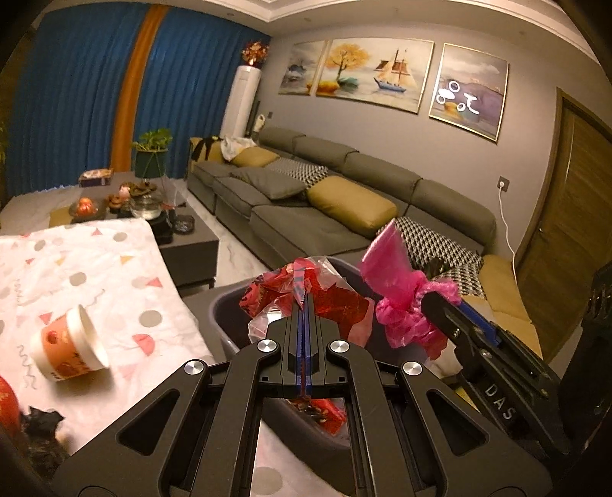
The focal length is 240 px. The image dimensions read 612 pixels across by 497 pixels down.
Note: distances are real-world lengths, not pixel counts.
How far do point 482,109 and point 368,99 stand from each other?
105.4 cm

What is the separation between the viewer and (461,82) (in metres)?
1.20

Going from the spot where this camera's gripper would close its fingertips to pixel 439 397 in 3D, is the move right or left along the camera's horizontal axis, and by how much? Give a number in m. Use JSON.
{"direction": "right", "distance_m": 0.044}

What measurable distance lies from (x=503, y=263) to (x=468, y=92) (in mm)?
1319

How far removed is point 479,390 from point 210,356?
25.6cm

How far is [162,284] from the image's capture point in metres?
0.30

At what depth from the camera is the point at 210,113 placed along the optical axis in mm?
2697

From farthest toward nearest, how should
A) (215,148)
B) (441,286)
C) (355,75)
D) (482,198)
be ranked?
(215,148)
(355,75)
(482,198)
(441,286)

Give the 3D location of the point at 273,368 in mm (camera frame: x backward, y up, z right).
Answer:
(-73, -44, -10)

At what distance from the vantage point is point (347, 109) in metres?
2.00

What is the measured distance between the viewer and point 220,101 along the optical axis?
106.31 inches

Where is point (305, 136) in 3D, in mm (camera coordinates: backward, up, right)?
(-2273, 1127, 25)

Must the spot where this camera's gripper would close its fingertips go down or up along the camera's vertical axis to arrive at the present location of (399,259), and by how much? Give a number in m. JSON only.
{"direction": "up", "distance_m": 0.026}

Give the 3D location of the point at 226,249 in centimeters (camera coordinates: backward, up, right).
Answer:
(-162.4, -4.1, -55.4)

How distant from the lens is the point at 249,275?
4.729ft

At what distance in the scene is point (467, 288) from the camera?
2.095 ft

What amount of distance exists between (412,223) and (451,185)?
53.9 centimetres

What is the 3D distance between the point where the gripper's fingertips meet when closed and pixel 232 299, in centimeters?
17.0

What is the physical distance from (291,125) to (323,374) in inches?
113.88

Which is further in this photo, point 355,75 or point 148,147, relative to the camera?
point 355,75

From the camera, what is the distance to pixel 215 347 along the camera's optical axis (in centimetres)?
27.8

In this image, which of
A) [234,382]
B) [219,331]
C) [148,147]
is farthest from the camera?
[148,147]

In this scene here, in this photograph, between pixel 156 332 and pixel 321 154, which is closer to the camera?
pixel 156 332

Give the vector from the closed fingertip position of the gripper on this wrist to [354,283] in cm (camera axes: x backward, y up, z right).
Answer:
(-23.3, -2.8, 8.1)

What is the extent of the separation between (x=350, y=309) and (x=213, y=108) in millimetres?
3454

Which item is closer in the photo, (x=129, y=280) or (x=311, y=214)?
(x=129, y=280)

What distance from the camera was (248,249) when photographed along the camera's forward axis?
1.71 metres
